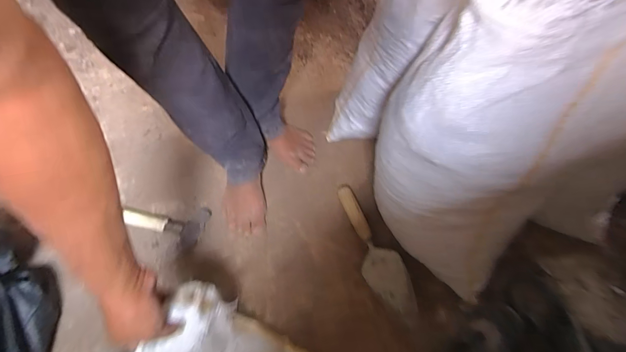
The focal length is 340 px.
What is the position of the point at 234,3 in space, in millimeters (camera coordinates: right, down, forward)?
(-124, -276, 562)

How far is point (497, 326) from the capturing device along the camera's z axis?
0.58 m

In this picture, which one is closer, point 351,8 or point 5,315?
point 5,315

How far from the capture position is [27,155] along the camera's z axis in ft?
0.90

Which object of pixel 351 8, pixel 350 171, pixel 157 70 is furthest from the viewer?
pixel 351 8

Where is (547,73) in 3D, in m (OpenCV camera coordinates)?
(0.254, -0.111, 0.356)

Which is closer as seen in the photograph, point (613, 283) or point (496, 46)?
point (496, 46)

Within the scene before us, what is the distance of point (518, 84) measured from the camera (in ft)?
1.20

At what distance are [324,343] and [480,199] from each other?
38.0 centimetres

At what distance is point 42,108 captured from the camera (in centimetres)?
27.1

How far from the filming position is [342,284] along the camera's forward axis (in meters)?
0.67

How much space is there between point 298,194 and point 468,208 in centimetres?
38.8

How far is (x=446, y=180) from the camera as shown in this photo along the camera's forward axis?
447 mm

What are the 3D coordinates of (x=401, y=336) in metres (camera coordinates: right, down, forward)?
(0.160, 0.291, 0.600)

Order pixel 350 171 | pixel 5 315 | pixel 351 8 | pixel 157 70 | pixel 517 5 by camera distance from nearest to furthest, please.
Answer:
pixel 517 5 → pixel 157 70 → pixel 5 315 → pixel 350 171 → pixel 351 8

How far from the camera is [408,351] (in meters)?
0.59

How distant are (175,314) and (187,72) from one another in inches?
13.76

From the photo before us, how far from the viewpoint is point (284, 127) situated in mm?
815

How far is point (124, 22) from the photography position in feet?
1.44

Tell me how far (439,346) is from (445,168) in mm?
348

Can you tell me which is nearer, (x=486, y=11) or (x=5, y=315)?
(x=486, y=11)

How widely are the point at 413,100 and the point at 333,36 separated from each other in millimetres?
700

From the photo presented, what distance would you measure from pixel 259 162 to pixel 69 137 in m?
0.47
